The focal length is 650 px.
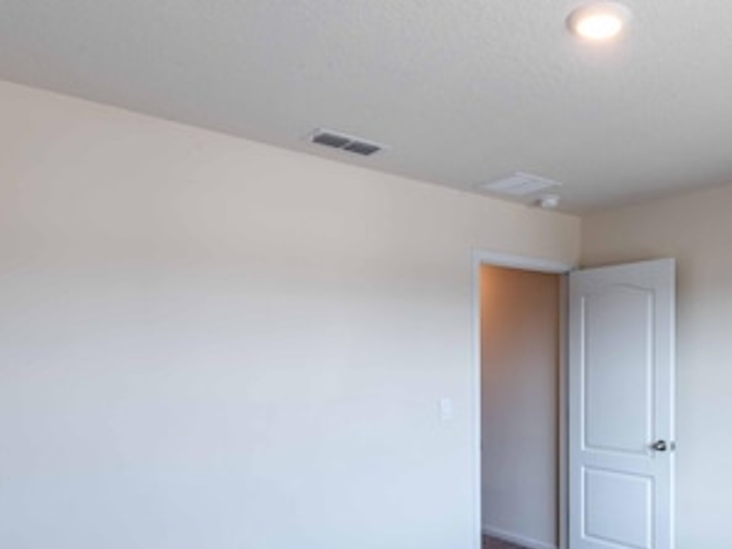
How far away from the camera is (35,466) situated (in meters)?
2.60

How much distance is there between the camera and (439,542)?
345 centimetres

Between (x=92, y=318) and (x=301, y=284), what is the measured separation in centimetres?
86

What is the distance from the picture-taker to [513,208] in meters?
3.98

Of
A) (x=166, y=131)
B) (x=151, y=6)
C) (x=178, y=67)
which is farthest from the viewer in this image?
(x=166, y=131)

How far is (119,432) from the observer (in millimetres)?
2757

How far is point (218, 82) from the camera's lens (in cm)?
258

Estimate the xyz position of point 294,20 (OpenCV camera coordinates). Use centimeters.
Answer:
(-17, -71, 210)

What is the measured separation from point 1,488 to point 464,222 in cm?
244

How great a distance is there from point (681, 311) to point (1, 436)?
321cm

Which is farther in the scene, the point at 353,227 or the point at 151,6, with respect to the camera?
the point at 353,227

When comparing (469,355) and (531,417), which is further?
(531,417)

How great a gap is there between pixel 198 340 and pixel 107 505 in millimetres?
724

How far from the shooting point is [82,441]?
8.82ft

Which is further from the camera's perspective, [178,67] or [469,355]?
[469,355]

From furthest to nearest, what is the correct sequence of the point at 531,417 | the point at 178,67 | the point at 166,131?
the point at 531,417 > the point at 166,131 > the point at 178,67

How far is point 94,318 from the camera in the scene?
2.76m

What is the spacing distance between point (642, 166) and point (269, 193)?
178cm

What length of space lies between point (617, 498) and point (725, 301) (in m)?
1.38

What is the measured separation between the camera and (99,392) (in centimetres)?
274

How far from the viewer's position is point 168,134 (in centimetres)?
301

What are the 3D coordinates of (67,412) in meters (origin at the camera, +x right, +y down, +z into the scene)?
(-1.05, 0.54, 2.67)

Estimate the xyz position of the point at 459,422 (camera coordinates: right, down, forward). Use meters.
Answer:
(0.55, 0.85, 3.61)
